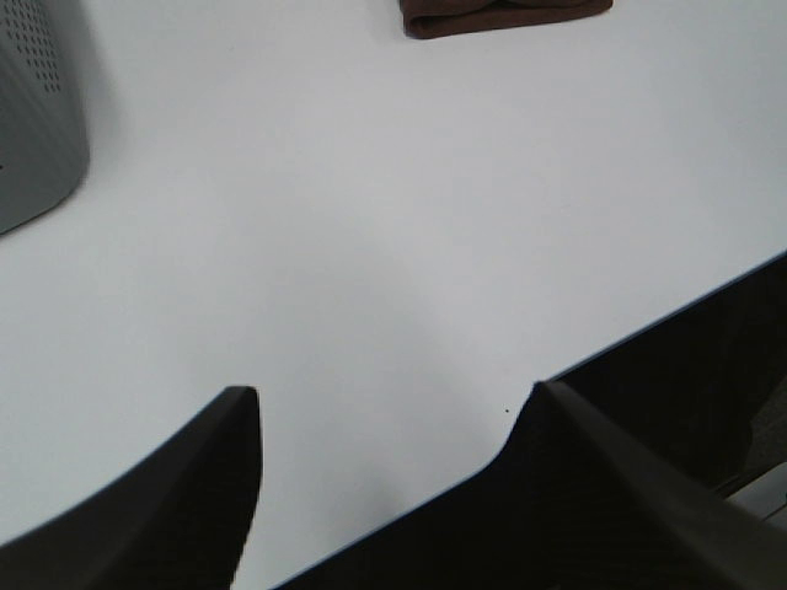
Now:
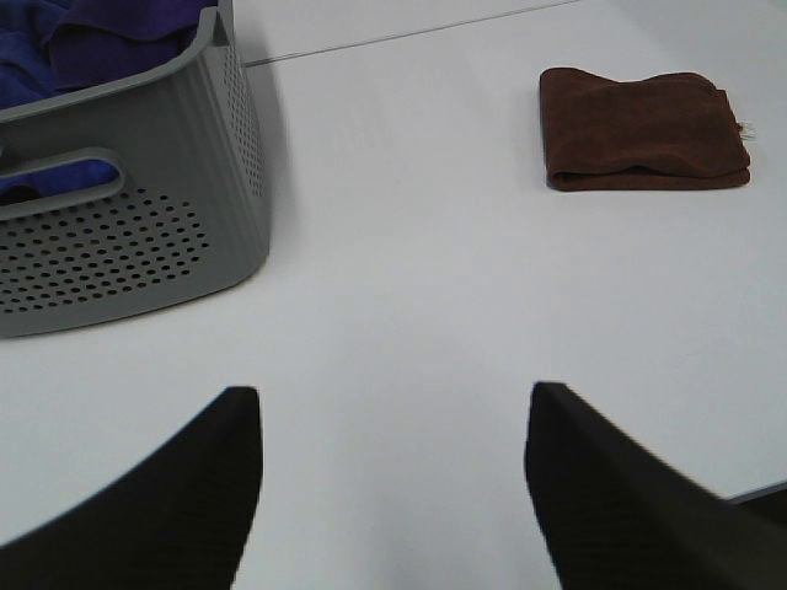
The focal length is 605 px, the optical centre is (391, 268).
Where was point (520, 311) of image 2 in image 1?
[394, 188]
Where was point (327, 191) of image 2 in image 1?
[148, 70]
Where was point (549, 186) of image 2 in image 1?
[406, 34]
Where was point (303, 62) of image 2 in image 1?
out of view
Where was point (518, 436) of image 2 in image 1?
[407, 324]
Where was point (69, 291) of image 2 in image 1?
out of view
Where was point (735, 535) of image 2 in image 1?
on the gripper
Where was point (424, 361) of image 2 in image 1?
[299, 262]
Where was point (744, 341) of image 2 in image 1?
[616, 184]
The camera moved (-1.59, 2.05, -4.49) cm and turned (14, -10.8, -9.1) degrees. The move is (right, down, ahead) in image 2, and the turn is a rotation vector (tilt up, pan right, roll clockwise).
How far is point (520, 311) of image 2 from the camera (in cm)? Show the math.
Same point in image 1: (394, 188)
Lens distortion: small
Without the rotation = (394, 188) rotated by (-14, 10.8, 9.1) degrees = (511, 347)
Parallax in y = 347 - 311 = 36 px
Pixels from centre = 347 - 268 = 79 px
Depth = (focal length * move down - pixels from centre * move ahead) / parallax = (605 * 2.05 - 79 * (-4.49)) / 36 = (1240.25 - (-354.71)) / 36 = 1594.96 / 36 = 44.3 cm
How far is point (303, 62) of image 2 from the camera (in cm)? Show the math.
Same point in image 1: out of view, so can't triangulate
Depth ≈ 69.4 cm
